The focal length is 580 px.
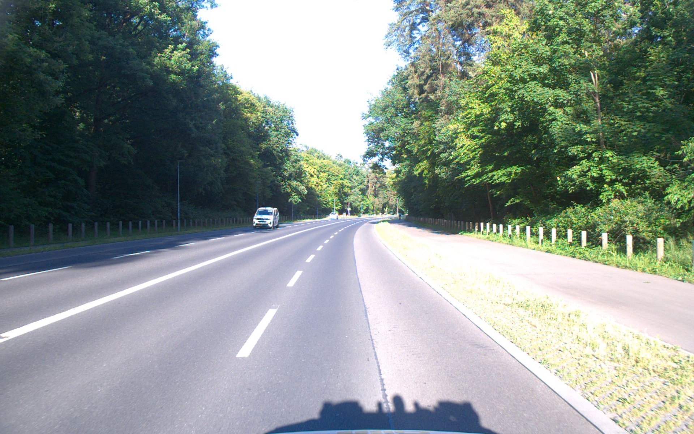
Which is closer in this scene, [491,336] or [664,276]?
[491,336]

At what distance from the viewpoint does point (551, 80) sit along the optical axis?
2507 centimetres

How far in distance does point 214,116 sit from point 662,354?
4210 cm

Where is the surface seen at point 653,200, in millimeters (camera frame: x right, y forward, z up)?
(10852, 21056, 461)

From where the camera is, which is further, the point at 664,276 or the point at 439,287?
the point at 664,276

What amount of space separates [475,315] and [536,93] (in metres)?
17.6

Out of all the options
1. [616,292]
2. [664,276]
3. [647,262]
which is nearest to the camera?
[616,292]

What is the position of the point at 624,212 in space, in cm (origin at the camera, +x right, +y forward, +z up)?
(898, 1926, 3)

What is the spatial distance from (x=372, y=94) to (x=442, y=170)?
18.6 meters

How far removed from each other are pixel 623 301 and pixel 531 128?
21.8m

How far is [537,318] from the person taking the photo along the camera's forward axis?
832 cm

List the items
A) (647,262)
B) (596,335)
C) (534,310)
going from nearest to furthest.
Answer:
(596,335)
(534,310)
(647,262)

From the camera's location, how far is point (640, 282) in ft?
42.2

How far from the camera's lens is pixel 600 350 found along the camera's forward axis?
6.46 m

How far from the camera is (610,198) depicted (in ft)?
73.5

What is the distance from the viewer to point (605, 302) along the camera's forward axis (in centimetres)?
1004

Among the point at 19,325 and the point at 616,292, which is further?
the point at 616,292

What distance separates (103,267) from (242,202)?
6332 centimetres

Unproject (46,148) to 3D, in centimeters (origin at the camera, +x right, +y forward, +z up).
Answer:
(-1731, 3302, 349)

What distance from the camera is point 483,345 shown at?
6990 millimetres

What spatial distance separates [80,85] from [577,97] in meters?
25.4

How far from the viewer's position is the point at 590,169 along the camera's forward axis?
837 inches

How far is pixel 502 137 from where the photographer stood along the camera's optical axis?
1285 inches
